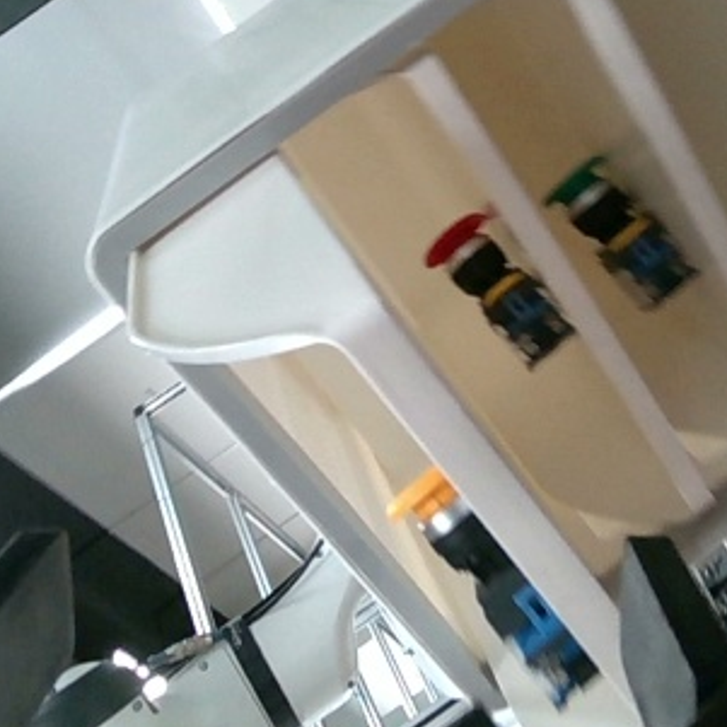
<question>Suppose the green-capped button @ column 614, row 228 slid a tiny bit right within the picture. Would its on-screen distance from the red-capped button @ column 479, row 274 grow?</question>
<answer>yes</answer>
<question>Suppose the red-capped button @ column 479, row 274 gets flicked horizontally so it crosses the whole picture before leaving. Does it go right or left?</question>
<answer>left</answer>
